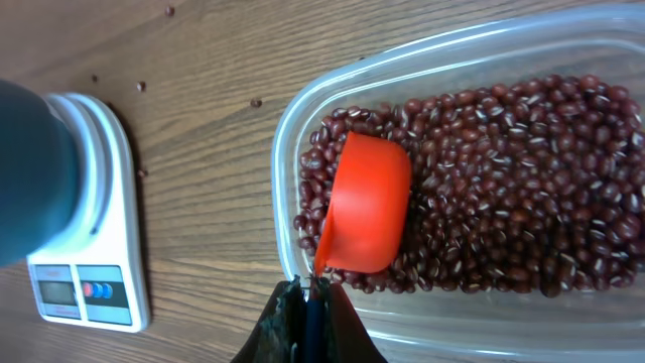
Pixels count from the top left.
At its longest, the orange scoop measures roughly 5.8 cm.
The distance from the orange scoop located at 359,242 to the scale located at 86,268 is 29.1 cm.
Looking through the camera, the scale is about 29.8 cm away.
